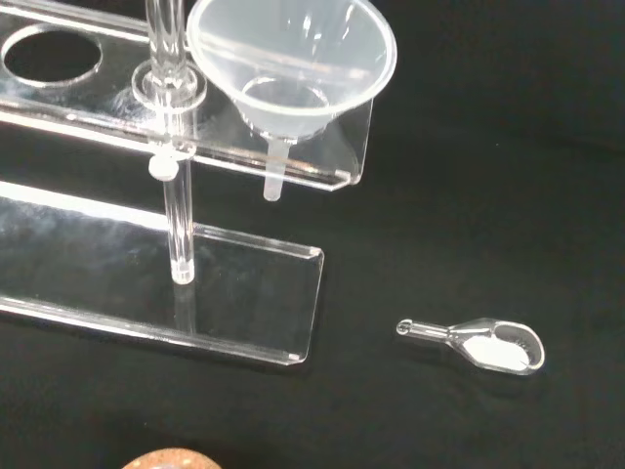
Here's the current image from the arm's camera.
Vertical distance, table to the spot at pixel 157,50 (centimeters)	20.1
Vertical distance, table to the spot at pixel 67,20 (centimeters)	18.1
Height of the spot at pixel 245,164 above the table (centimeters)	17.8
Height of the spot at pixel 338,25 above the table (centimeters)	21.9
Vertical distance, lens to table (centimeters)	38.9
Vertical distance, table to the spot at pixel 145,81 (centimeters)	18.4
